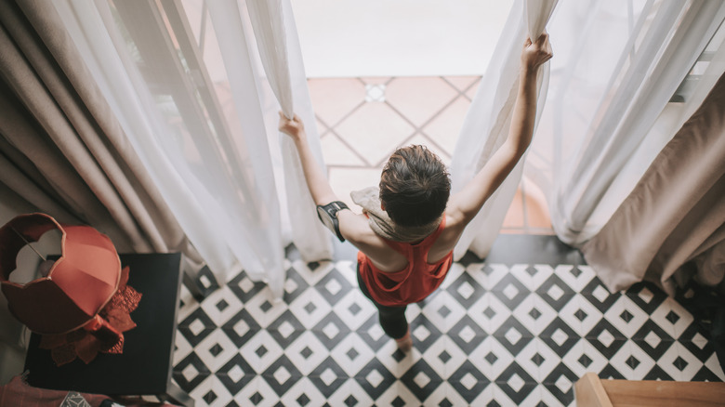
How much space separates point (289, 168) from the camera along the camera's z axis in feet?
4.86

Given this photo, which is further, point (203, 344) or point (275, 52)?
point (203, 344)

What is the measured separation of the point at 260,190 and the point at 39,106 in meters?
0.64

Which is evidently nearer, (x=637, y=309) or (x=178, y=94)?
(x=178, y=94)

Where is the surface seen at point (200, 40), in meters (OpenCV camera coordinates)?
(-0.39, -0.39, 1.13)

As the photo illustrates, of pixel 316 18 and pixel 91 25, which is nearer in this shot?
pixel 91 25

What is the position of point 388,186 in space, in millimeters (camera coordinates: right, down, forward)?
(48, -33, 897)

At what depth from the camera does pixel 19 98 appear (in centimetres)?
114

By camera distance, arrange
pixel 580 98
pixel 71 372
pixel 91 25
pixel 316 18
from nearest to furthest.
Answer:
1. pixel 91 25
2. pixel 71 372
3. pixel 580 98
4. pixel 316 18

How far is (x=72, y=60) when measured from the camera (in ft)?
3.52

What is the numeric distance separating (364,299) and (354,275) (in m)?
0.11

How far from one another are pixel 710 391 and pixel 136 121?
1953 millimetres

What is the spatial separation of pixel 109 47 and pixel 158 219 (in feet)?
2.27

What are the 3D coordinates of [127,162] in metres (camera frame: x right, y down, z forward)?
(-0.67, -0.12, 1.36)

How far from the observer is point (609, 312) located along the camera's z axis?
185 centimetres

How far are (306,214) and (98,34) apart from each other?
0.84 metres

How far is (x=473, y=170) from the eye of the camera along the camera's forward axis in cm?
161

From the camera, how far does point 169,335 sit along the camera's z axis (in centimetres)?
140

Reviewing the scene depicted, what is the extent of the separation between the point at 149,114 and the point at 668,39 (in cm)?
145

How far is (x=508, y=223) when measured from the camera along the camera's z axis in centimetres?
208

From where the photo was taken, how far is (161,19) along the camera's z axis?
1.07 metres

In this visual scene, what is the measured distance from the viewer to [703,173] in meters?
1.39

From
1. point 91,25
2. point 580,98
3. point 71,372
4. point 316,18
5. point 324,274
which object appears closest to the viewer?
point 91,25
